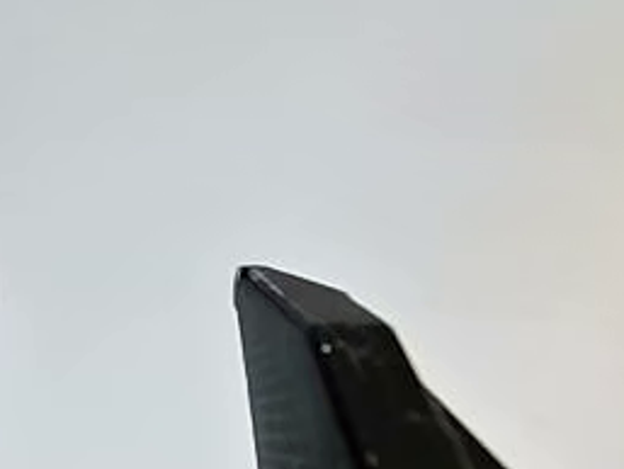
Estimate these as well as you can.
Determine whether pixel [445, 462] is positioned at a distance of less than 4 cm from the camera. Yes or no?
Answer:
No.
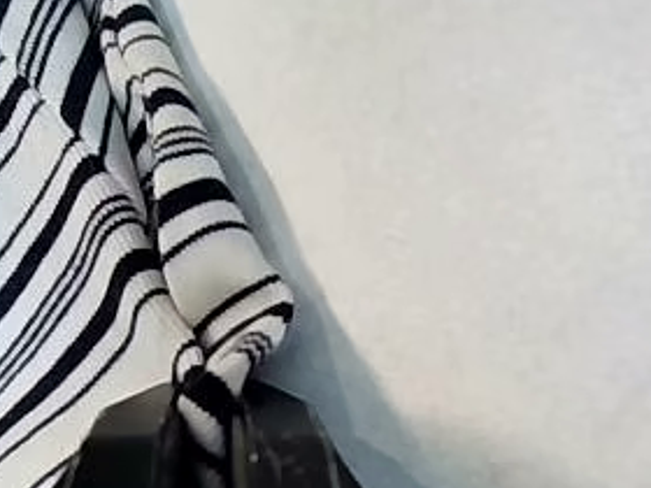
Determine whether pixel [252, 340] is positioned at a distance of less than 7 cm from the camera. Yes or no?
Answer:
No.
